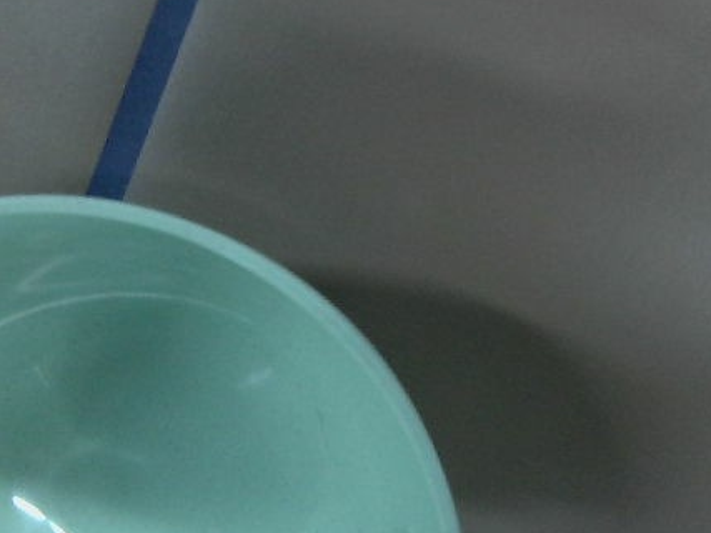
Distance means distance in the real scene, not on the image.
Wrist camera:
the point at column 317, row 275 ↔ the point at column 340, row 79 distance ... 49mm.
estimated depth of the point at column 340, row 79 ... 192mm.
the point at column 205, row 50 distance from the point at column 198, row 87 ... 9mm.
measured depth of the point at column 205, row 50 ... 196mm.
the point at column 623, row 174 distance from viewpoint ... 186mm.
the point at column 248, row 478–the point at column 623, row 174 distance ... 122mm.
depth at the point at column 270, row 72 ... 194mm.
the point at column 248, row 478 camera depth ... 200mm.
